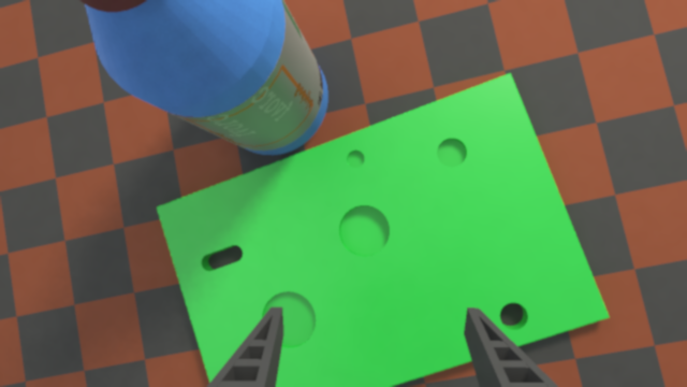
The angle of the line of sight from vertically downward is 9°.
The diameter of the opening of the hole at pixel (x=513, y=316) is 13 mm.
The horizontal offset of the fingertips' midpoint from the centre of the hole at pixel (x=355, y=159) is 65 mm.
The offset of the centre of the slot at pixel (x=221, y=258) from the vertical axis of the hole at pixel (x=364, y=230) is 74 mm.
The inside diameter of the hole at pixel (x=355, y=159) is 9 mm.
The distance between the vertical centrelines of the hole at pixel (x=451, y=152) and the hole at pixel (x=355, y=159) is 47 mm.
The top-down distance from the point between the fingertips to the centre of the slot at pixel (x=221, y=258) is 83 mm.
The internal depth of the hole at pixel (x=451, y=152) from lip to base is 4 mm.
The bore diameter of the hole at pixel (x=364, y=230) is 25 mm.
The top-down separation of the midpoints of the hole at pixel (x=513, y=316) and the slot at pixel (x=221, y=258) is 144 mm.
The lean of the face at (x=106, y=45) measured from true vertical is 30°.
